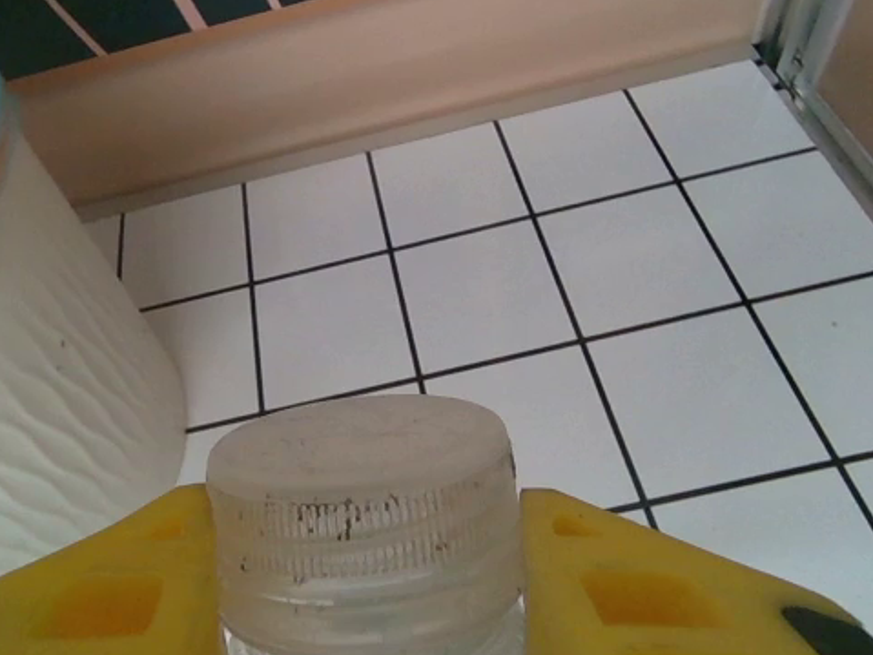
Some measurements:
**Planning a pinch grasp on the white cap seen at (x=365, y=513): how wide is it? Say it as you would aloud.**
three centimetres

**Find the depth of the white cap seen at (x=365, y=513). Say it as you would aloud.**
seven centimetres

